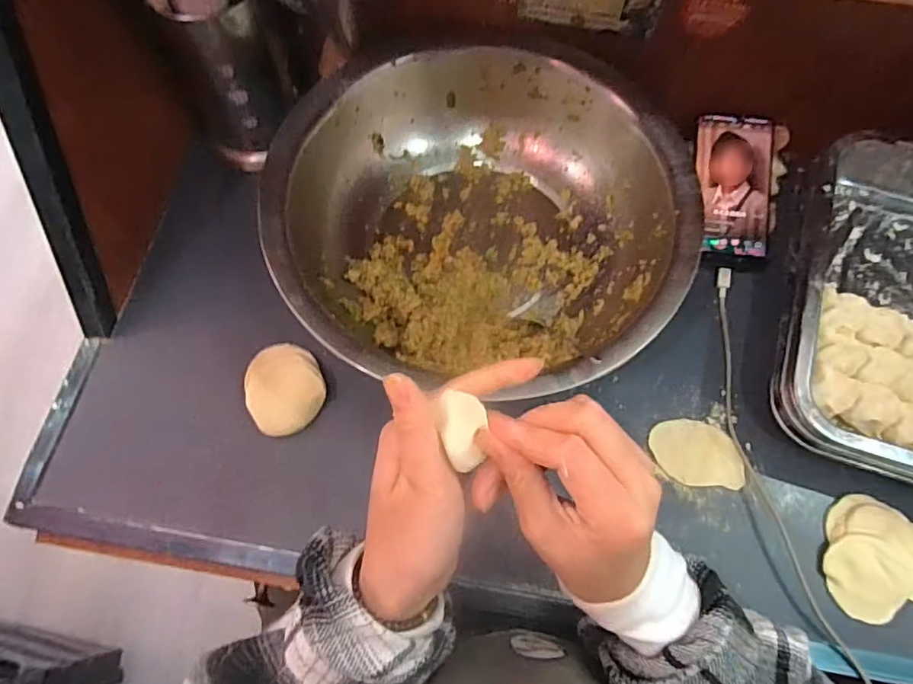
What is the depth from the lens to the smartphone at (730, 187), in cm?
53.5
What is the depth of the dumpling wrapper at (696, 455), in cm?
46.7
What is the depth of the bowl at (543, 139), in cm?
49.0
